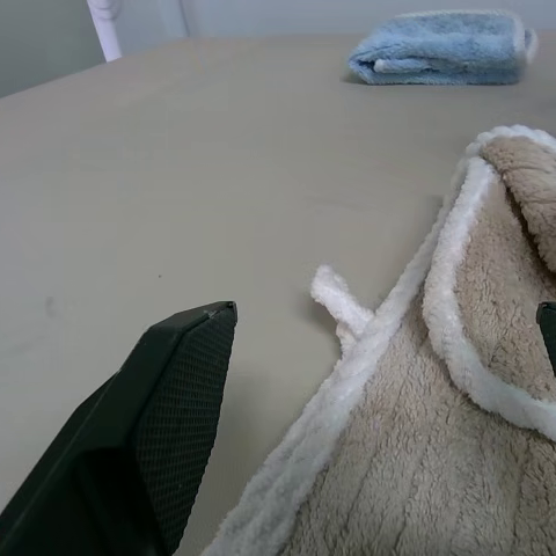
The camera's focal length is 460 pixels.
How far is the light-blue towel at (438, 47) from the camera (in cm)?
42.4
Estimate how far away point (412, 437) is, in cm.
12.8
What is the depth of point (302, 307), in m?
0.185
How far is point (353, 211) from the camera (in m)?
0.244
